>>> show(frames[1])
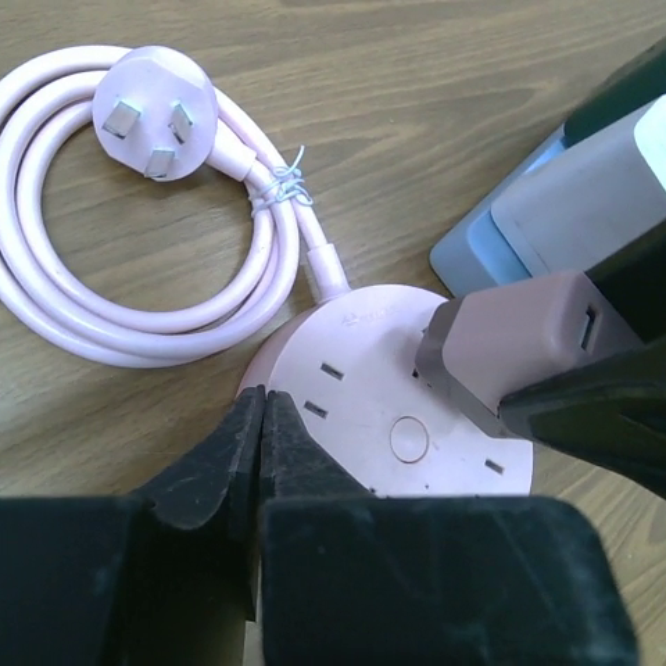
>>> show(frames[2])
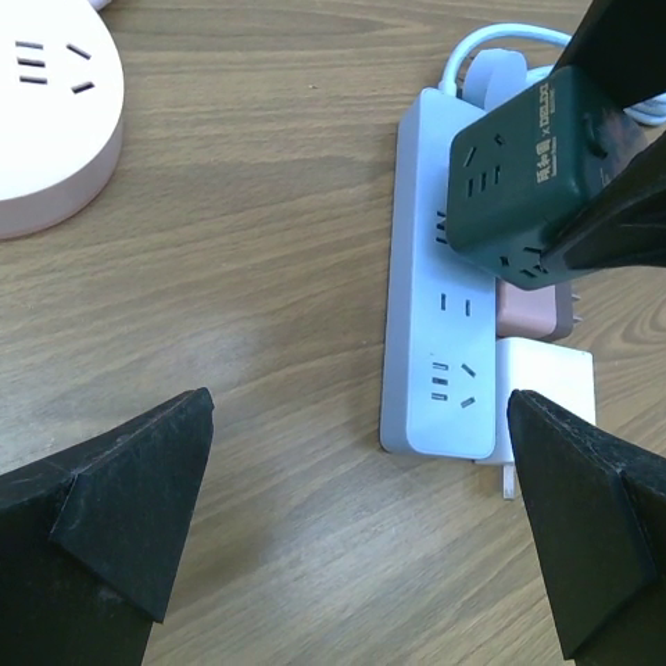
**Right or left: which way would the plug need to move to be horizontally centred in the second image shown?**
Left.

